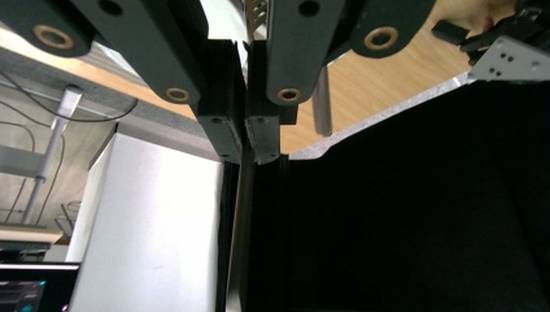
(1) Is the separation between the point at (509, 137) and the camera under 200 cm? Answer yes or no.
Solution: Yes.
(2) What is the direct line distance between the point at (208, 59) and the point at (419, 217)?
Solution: 126.7 cm.
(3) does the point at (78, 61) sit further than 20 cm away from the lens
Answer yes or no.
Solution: Yes.
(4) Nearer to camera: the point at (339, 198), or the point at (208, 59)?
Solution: The point at (208, 59).
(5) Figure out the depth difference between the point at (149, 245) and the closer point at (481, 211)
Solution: 63.6 cm.
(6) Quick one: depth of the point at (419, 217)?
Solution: 115.3 cm.
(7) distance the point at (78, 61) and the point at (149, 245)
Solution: 145.3 cm.
